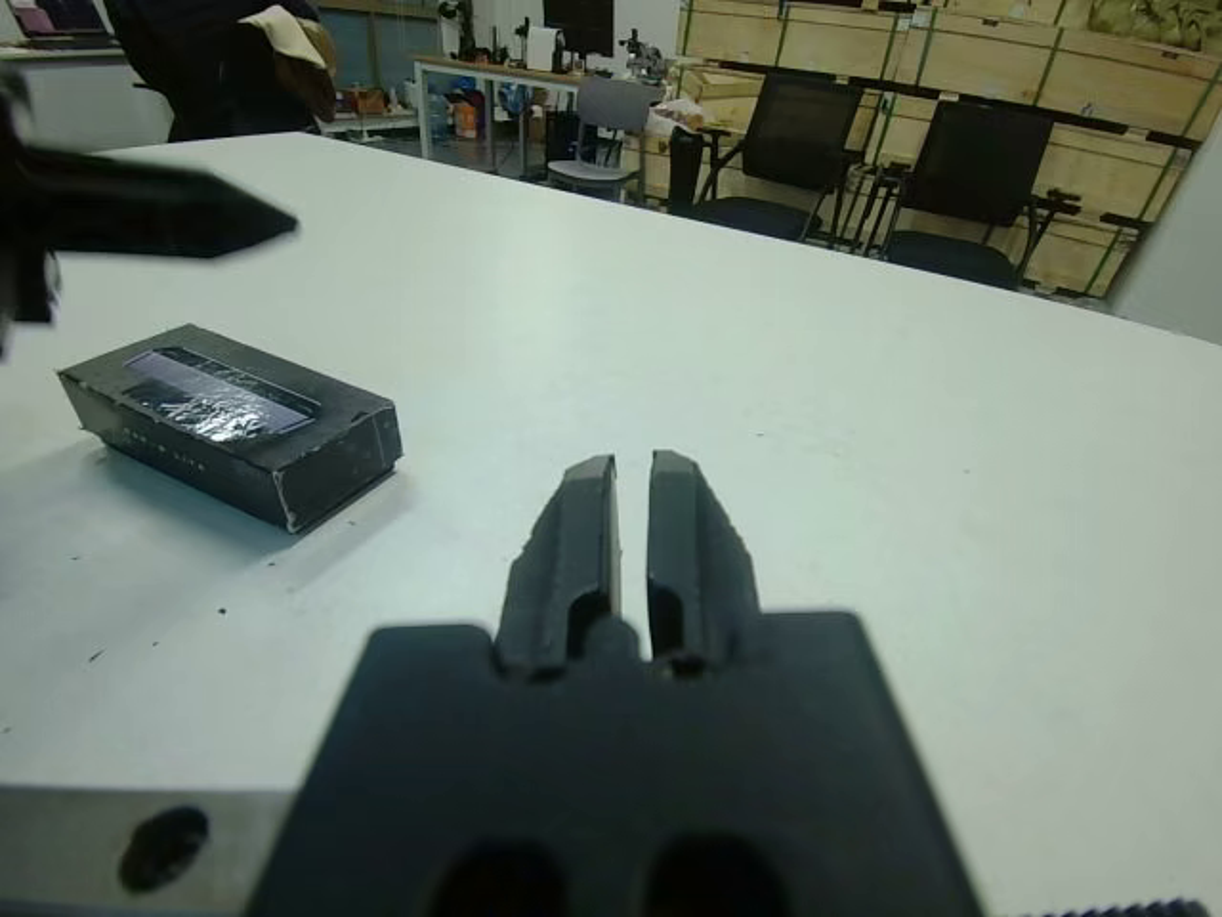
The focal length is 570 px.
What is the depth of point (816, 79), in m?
2.12
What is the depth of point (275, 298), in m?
0.35
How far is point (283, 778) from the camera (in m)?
0.13
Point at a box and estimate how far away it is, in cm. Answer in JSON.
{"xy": [252, 428], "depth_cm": 19.5}
